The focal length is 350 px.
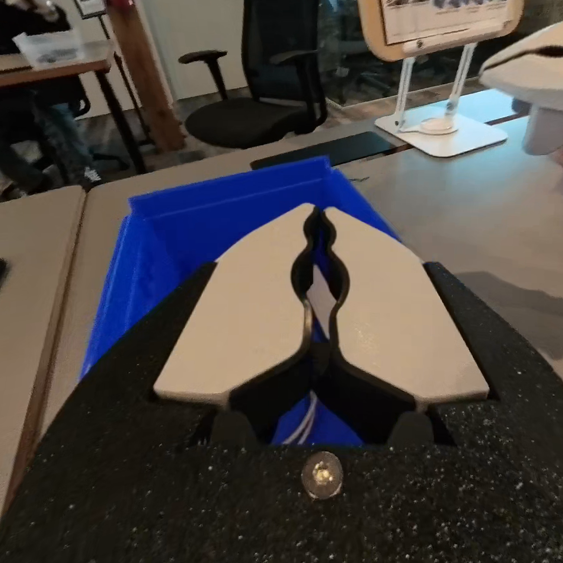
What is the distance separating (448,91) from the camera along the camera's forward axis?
2770mm

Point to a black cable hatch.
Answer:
(334, 148)

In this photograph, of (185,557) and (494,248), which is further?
(494,248)

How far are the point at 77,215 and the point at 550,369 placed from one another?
61.0 centimetres

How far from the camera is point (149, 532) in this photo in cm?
5.0

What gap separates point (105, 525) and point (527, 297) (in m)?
0.37

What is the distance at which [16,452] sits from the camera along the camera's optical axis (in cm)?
29.7

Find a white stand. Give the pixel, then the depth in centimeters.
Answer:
(462, 138), 56.6 centimeters

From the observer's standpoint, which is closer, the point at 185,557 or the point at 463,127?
the point at 185,557

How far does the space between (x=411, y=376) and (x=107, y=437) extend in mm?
53

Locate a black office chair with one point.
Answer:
(280,71)

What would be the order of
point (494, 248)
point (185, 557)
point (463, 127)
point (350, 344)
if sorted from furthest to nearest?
point (463, 127)
point (494, 248)
point (350, 344)
point (185, 557)

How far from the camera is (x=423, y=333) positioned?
73 mm

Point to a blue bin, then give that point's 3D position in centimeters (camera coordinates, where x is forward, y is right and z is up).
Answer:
[222, 213], at (38.6, -6.0, 7.8)

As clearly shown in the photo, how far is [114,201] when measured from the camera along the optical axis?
584 mm

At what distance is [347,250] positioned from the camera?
0.319 feet

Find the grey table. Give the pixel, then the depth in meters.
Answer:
(492, 224), 0.398 meters

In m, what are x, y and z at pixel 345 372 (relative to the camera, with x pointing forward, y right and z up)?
(0.071, 0.013, -0.017)

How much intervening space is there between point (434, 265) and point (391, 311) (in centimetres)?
2.3

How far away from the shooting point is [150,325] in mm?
82

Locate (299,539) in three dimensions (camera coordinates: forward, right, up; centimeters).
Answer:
(4.7, 0.3, -3.1)

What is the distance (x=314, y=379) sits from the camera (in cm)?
27.2
